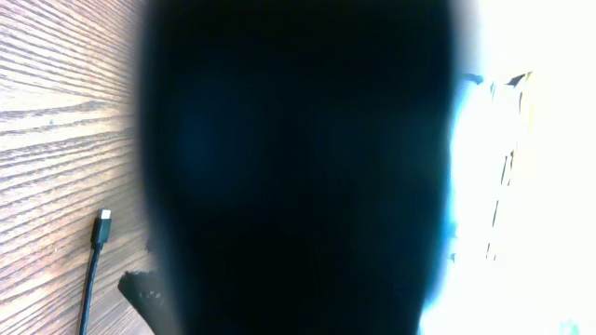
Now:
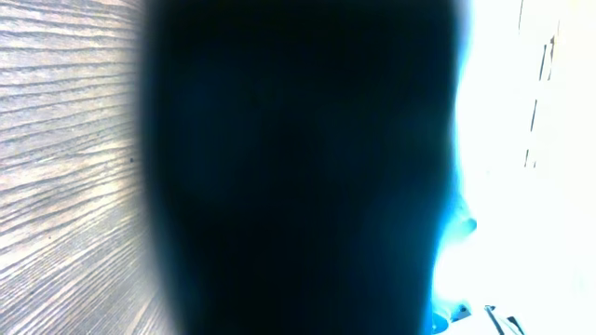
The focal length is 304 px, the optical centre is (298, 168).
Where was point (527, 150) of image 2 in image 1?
[489, 243]
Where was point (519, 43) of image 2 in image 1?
[485, 150]
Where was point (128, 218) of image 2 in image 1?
hidden
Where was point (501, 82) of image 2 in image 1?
[469, 180]
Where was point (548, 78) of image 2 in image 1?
[508, 184]
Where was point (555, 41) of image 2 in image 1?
[514, 154]
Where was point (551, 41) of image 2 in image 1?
[511, 154]
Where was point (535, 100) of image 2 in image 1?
[497, 201]
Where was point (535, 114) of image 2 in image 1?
[496, 213]
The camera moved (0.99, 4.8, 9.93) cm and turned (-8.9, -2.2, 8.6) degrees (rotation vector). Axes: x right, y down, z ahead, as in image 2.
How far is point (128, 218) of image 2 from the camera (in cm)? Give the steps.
Match in image 1: hidden, so can't triangulate
Estimated depth ~ 27.2 cm
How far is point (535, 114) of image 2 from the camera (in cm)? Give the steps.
Match in image 1: (496, 213)
Lens distortion: small
With the camera's turn undone = (496, 213) rotated by (8.9, 2.2, -8.6) degrees = (513, 135)
Disparity in x = 513 - 535 = -22 px
Pixels from centre = 513 - 298 = 215 px
Depth = (focal length * move right - pixels from centre * move ahead) / disparity = (304 * 0.99 - 215 * 9.93) / (-22) = (300.96 - 2134.95) / (-22) = -1833.99 / (-22) = 83.4 cm
